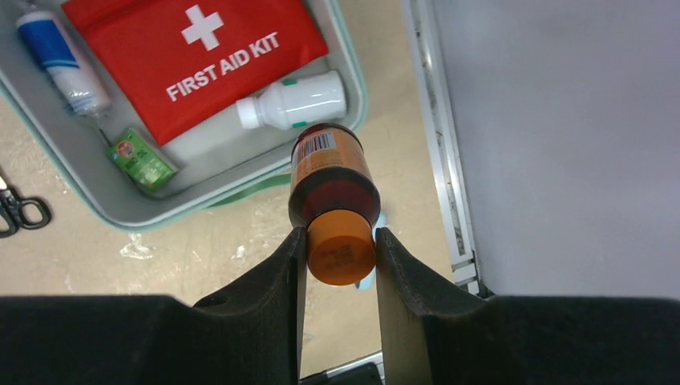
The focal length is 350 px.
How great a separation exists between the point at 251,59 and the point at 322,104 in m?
0.078

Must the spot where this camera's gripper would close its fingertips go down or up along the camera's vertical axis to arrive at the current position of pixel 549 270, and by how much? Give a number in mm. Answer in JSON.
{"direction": "down", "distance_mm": 58}

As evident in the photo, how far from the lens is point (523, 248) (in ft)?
1.273

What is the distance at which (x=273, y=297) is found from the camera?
0.253ft

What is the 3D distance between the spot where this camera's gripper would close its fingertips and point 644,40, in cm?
20.0

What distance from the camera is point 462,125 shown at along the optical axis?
42.5cm

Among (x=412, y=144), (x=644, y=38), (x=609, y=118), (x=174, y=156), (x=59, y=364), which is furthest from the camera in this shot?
(x=412, y=144)

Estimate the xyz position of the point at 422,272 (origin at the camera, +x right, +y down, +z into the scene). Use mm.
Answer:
(21, 20, 94)

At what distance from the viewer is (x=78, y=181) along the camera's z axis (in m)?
0.278

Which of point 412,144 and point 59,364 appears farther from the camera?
point 412,144

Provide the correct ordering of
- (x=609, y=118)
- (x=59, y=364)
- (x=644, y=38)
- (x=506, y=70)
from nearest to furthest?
1. (x=59, y=364)
2. (x=644, y=38)
3. (x=609, y=118)
4. (x=506, y=70)

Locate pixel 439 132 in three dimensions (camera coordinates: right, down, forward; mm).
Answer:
(114, -81, 431)

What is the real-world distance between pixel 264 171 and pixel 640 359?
0.292 m

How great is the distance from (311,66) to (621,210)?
290 millimetres

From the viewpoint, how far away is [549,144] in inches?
11.62

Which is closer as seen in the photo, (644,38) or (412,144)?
(644,38)

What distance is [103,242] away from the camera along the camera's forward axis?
374 millimetres

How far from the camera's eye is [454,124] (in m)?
0.437

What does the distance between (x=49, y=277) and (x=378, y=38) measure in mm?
439

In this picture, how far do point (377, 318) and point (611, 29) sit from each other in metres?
0.389

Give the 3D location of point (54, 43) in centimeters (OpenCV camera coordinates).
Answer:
(-24.2, -12.8, 28.6)

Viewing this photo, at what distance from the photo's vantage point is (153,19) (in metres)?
0.300

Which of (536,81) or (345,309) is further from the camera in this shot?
(345,309)

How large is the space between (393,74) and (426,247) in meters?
0.216

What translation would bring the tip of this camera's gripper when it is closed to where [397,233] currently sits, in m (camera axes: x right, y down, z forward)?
(0.065, 0.028, 0.284)

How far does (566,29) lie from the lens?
0.234 metres

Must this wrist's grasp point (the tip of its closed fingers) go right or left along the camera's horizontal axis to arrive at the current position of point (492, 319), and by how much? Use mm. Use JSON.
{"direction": "right", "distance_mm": 16}
